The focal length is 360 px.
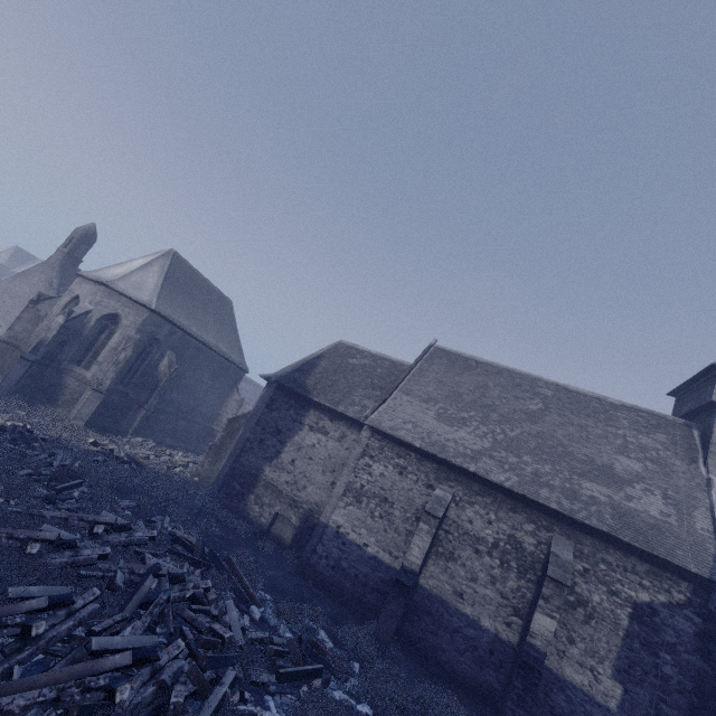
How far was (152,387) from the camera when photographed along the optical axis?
74.0ft

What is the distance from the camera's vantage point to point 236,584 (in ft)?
35.9

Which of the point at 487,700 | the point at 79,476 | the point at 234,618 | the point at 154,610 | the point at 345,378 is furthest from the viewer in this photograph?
the point at 345,378

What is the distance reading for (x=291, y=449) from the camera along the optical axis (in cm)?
1827

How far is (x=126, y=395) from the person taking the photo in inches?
864

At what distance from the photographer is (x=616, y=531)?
12.1 meters

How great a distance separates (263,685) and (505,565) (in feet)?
29.5

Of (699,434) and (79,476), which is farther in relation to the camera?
(699,434)

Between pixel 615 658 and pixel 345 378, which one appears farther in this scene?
pixel 345 378

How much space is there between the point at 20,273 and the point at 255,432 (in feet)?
94.1

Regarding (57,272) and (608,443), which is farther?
(57,272)

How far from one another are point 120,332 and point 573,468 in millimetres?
24180

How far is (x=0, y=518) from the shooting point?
845 cm

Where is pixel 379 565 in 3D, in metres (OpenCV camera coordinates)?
(0.87, 8.26, 14.25)

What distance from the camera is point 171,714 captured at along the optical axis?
568 centimetres

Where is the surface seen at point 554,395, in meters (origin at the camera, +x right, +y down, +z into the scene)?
(9.73, 1.86, 17.75)

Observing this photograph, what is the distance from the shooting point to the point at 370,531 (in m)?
14.9

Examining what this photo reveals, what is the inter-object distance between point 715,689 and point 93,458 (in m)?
22.8

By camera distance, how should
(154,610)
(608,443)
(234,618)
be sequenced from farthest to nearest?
(608,443), (234,618), (154,610)

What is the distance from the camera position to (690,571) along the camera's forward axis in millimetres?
11023

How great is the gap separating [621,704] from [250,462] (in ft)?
53.9

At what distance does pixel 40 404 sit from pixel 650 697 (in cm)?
2803

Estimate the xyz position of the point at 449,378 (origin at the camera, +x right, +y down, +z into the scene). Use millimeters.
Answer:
(4863, 1104, 19094)
